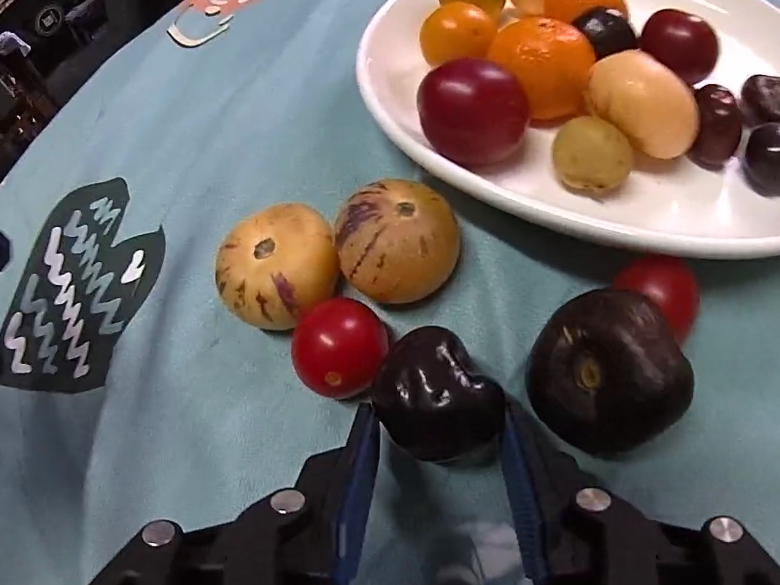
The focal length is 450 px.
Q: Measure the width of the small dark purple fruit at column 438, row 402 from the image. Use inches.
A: About 1.4 inches
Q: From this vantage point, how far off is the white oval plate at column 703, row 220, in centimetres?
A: About 14.2 centimetres
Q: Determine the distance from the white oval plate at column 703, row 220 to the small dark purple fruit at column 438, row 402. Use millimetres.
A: About 115 millimetres
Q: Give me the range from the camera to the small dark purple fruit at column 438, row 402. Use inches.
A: About 4.2 inches
